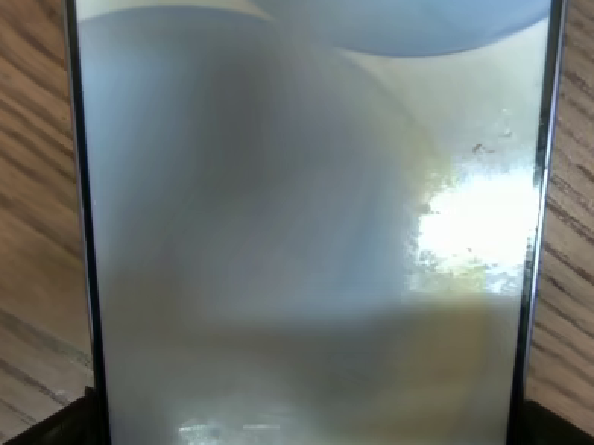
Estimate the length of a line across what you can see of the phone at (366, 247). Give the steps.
Real span ≈ 7.3 cm
Endpoints: (84, 247), (538, 247)
Apparent span = 538 - 84 = 454 px
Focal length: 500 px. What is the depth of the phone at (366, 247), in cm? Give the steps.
Depth = focal length · real span / apparent span = 500 · 7.3 / 454 = 8.0 cm
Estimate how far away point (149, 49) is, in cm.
7.2
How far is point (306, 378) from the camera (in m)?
0.085
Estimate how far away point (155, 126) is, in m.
0.075
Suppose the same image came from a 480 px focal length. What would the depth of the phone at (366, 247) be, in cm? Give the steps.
Depth = focal length · real span / apparent span = 480 · 7.3 / 454 = 7.7 cm
